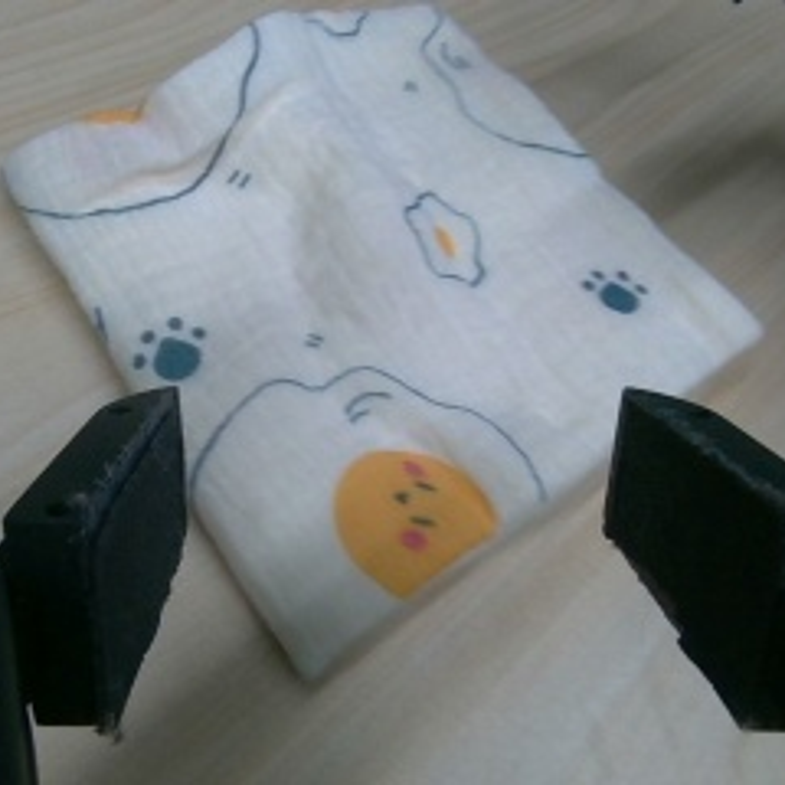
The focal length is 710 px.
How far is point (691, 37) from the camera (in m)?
0.301
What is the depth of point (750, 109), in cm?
28.1
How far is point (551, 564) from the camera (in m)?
0.163
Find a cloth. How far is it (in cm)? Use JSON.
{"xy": [354, 253], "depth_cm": 17.3}
